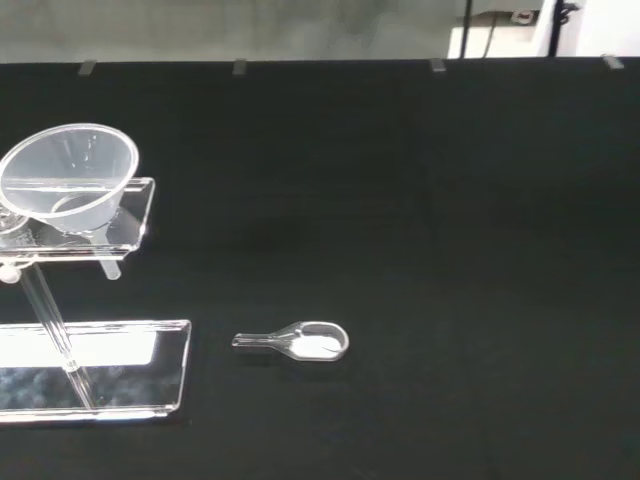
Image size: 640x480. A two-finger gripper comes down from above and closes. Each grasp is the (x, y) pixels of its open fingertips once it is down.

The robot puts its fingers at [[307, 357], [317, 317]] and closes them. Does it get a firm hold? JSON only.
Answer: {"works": true}

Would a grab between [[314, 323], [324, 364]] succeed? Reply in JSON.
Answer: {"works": true}

